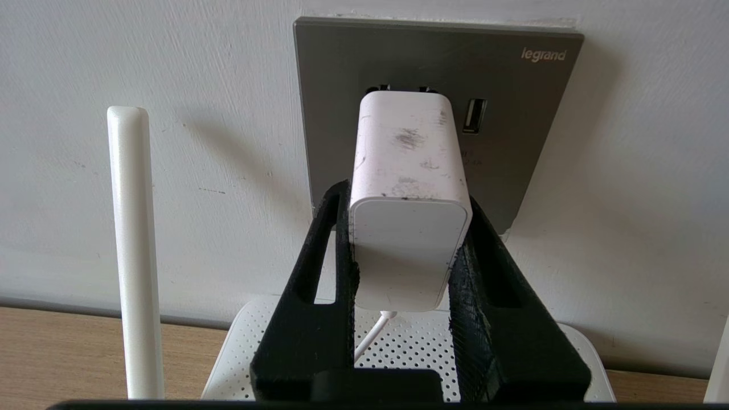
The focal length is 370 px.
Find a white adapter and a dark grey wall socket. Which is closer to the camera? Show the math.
White adapter: at (408, 200), depth: about 9.1 cm
Dark grey wall socket: at (497, 67), depth: about 12.6 cm
Compare the depths: 9.1 < 12.6
Closer to the camera: white adapter
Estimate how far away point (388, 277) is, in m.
0.112
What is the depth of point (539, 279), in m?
0.216
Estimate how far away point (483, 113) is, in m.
0.137
